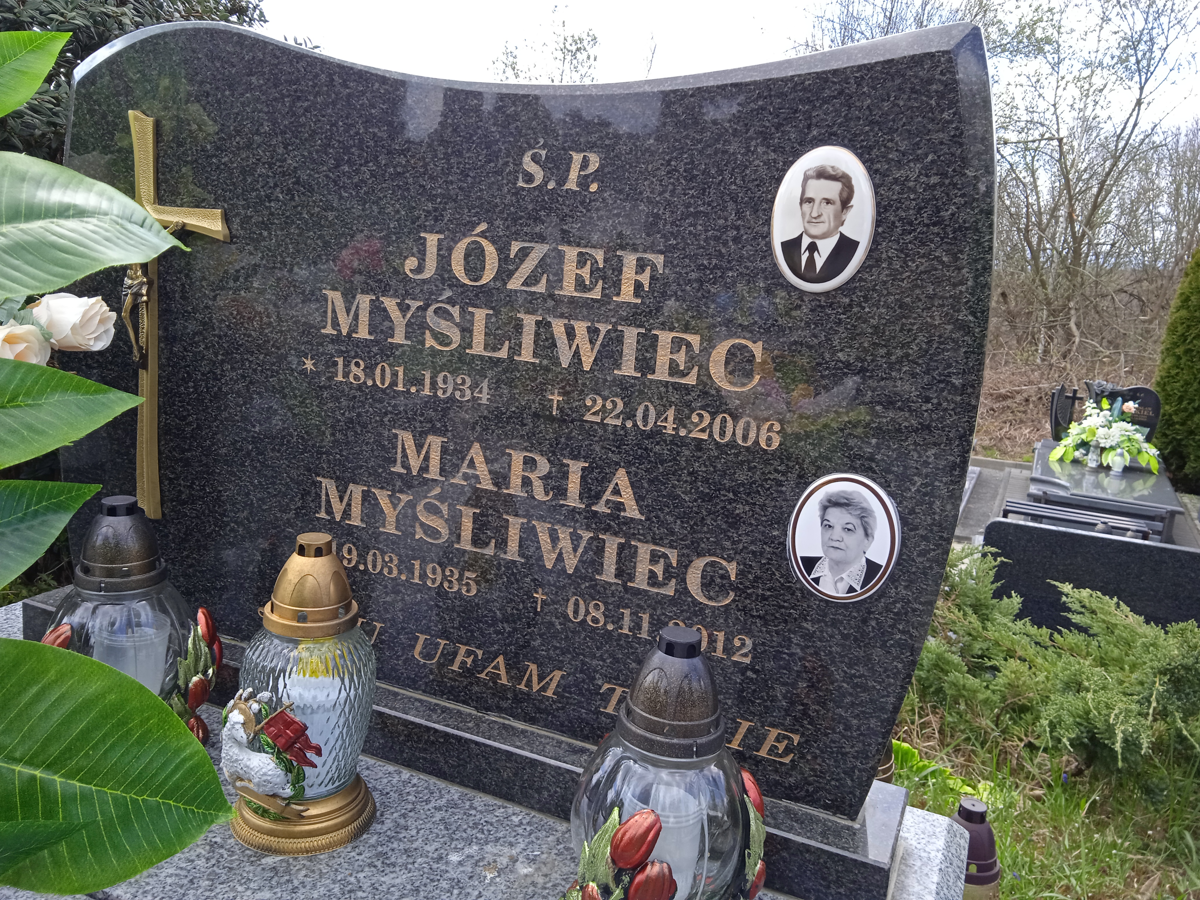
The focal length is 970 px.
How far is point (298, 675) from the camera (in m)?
0.837
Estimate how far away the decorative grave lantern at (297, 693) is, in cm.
90.6
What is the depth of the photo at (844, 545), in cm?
87.0
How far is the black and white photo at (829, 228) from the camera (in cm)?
83.6
